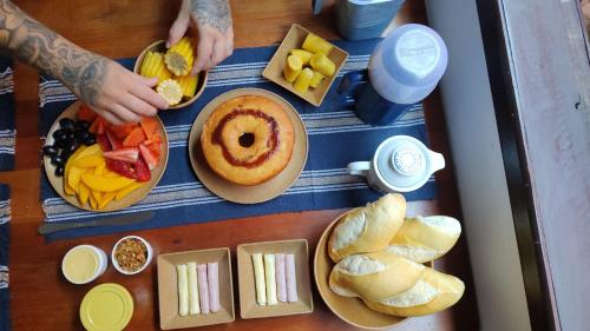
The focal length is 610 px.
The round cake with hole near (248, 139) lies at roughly 4.2 ft from the camera.
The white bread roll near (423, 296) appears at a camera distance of 3.6 ft.
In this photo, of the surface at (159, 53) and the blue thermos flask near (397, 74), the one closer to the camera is the blue thermos flask near (397, 74).
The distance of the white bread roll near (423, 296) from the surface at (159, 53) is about 2.4 ft.
